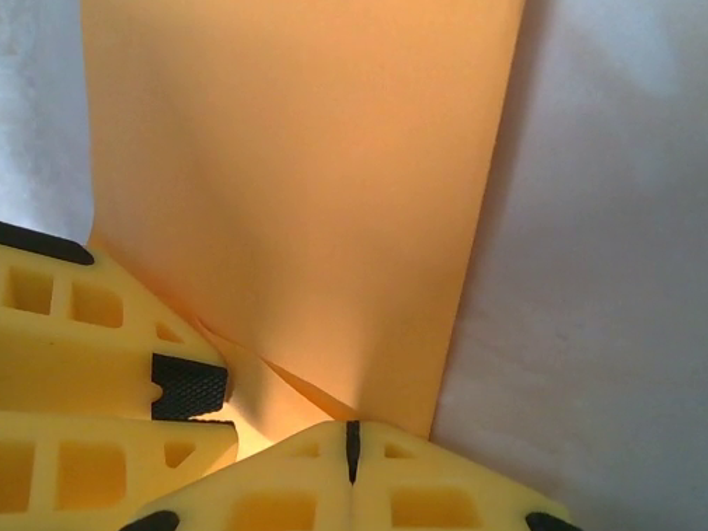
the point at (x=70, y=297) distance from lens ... 4 inches.
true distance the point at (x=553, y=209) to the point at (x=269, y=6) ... 2 inches.
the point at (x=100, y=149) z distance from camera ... 5 inches.
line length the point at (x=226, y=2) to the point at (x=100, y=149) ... 2 inches.
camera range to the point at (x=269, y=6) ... 3 inches.
